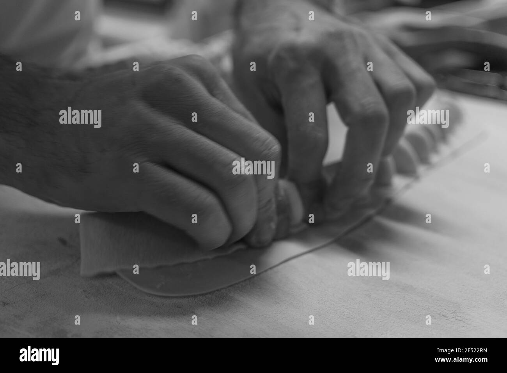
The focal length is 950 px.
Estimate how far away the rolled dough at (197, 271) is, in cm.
48.8
